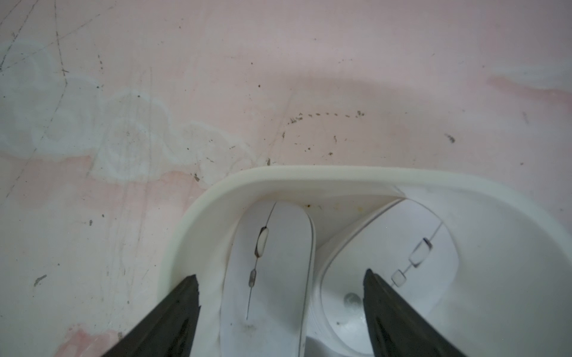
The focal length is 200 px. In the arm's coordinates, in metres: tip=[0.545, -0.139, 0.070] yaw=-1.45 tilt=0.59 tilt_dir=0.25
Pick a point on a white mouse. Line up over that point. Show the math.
White mouse: at (278, 235)
Going straight down, the gripper lands at: (283, 280)
Gap right in the picture ≈ -0.003 m
Gap up in the picture ≈ 0.020 m
Picture right, in the arm's axes = (cos(yaw), sin(yaw)) = (cos(-1.45), sin(-1.45)) = (0.121, -0.993)
Picture up, in the arm's axes = (-sin(yaw), cos(yaw)) = (0.993, 0.121)
Move = gap right × picture right + gap up × picture up = -0.003 × (0.121, -0.993) + 0.020 × (0.993, 0.121) = (0.019, 0.005) m
Goal = tip + move = (0.545, -0.139) + (0.019, 0.005) = (0.564, -0.134) m
Length of the move = √(0.019² + 0.005²) = 0.01965 m
Lined up before moving (within 0.02 m)? 0.01965 < 0.02, so yes
